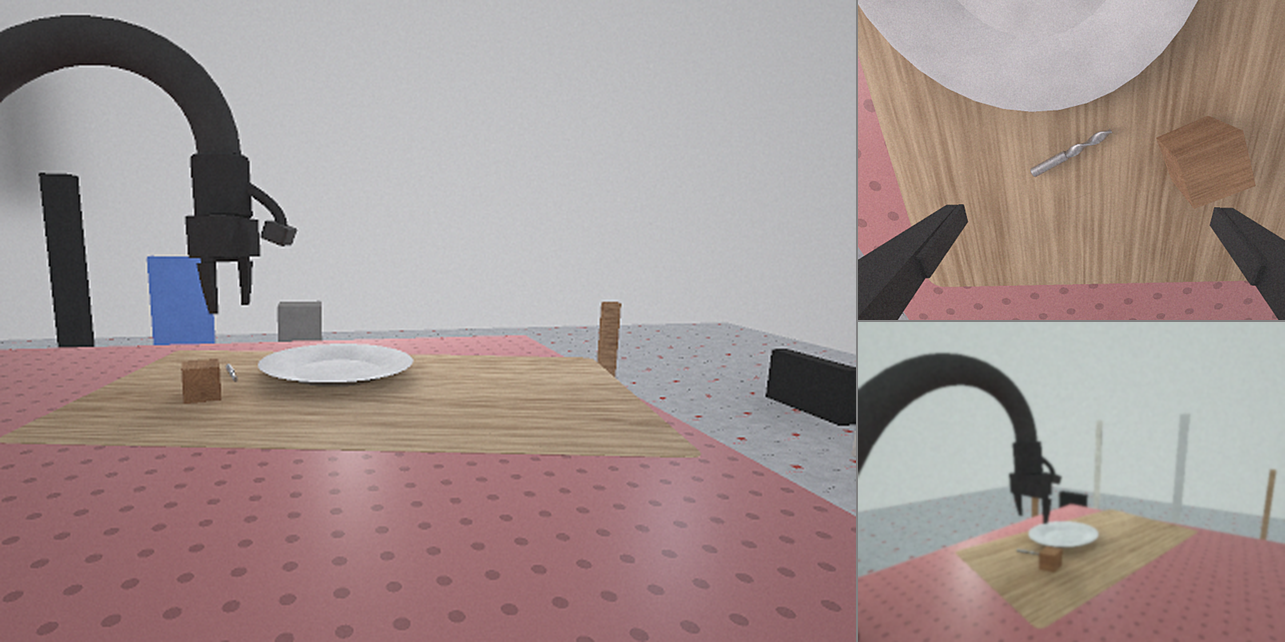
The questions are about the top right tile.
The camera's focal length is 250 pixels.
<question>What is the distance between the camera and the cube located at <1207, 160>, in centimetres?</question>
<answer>15 cm</answer>
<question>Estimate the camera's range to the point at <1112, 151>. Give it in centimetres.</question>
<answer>19 cm</answer>
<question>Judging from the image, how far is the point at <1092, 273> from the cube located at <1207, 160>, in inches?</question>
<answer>6 in</answer>
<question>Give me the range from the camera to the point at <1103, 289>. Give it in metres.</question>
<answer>0.24 m</answer>
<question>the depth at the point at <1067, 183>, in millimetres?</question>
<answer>197 mm</answer>
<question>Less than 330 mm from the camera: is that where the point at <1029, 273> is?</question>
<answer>yes</answer>
